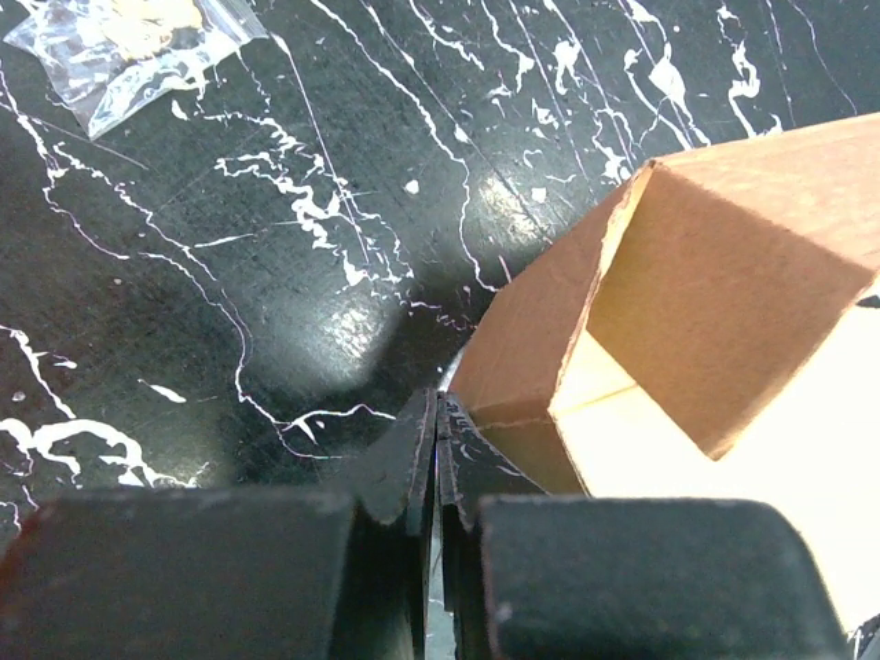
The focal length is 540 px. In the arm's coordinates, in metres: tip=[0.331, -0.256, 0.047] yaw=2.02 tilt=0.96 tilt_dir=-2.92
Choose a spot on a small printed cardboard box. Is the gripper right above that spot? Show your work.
Small printed cardboard box: pixel (685, 349)
Going straight down, the gripper lands at: (402, 397)
Gap right in the image: about 0.035 m
Gap up in the image: about 0.014 m
Image right, in the arm's axes = (cos(yaw), sin(yaw)) = (cos(2.02), sin(2.02)) = (-0.434, 0.901)
Image up, in the arm's axes = (-sin(yaw), cos(yaw)) = (-0.901, -0.434)
Move = gap right * image right + gap up * image up = 0.035 * (-0.434, 0.901) + 0.014 * (-0.901, -0.434) = (-0.028, 0.025) m
New position = tip + move = (0.331, -0.256) + (-0.028, 0.025) = (0.303, -0.231) m
Distance to move = sqrt((-0.028)^2 + 0.025^2) = 0.038 m
Lined up (within 0.02 m)? 0.038 >= 0.02, so no
